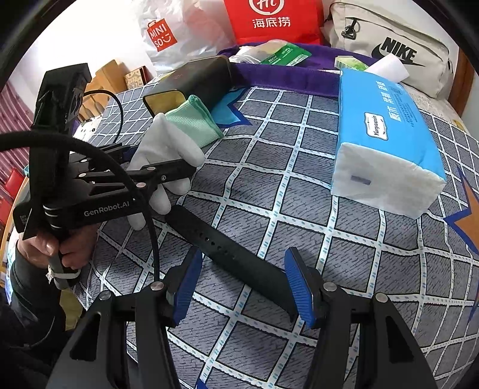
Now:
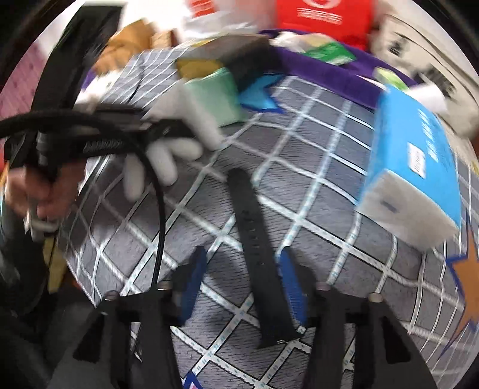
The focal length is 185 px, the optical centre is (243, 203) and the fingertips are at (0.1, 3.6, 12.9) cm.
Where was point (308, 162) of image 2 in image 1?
[277, 161]
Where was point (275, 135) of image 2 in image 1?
[243, 145]
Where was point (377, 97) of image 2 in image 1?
[337, 85]
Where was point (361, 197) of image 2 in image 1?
[332, 179]
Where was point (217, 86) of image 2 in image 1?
[192, 112]
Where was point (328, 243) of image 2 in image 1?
[309, 232]
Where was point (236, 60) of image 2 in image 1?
[197, 84]
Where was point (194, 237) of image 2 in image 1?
[182, 251]
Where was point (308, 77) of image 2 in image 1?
[268, 84]
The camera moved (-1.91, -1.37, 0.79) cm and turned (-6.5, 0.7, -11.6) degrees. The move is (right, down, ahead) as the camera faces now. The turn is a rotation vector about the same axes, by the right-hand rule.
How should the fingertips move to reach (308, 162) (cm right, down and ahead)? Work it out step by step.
In image 1: (277, 161)
Lens distortion: too large to triangulate
Depth ≈ 14.9 cm
Right of the camera ≈ 5.6 cm
Down from the camera ≈ -3.5 cm
Offset = (right, down, depth) - fingertips = (5.6, -3.5, 14.9) - (0.1, 3.6, 12.9) = (5.5, -7.1, 2.0) cm
Would the fingertips close on that exact spot? no
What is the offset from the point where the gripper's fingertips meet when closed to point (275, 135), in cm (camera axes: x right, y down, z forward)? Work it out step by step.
In image 1: (243, 145)
Lens distortion: too large to triangulate
Depth ≈ 16.5 cm
Right of the camera ≈ 3.0 cm
Down from the camera ≈ -6.5 cm
Offset = (right, down, depth) - fingertips = (3.0, -6.5, 16.5) - (0.1, 3.6, 12.9) = (2.9, -10.1, 3.6) cm
Would the fingertips close on that exact spot? no
